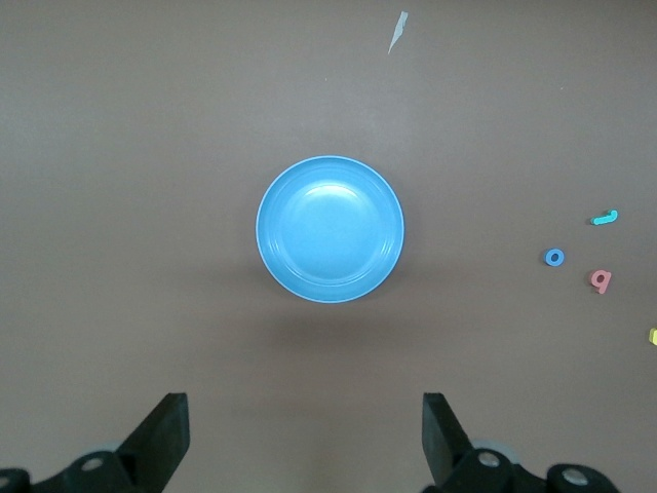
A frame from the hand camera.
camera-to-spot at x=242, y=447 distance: 0.613 meters
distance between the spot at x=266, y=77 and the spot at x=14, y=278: 0.468 meters
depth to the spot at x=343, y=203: 0.543 meters
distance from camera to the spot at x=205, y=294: 0.575 meters
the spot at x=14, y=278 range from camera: 0.578 meters
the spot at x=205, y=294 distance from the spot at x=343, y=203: 0.237 meters
